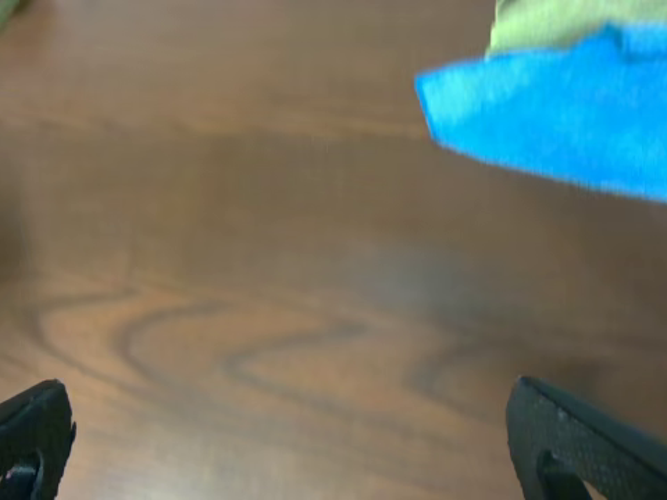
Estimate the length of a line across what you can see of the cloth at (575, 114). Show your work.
Actual size ~ 12.0 cm
Edge pixels: (565, 179), (589, 38)
Apparent size = sqrt((589 - 565)**2 + (179 - 38)**2) = 143 px
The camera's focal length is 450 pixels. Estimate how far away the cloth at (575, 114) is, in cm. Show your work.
Depth = focal length * actual size / apparent size = 450 * 12.0 / 143 = 37.8 cm
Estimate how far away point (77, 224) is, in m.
0.436
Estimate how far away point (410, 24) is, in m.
0.475
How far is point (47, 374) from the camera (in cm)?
36.8
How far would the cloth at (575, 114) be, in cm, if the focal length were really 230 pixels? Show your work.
Depth = focal length * actual size / apparent size = 230 * 12.0 / 143 = 19.3 cm
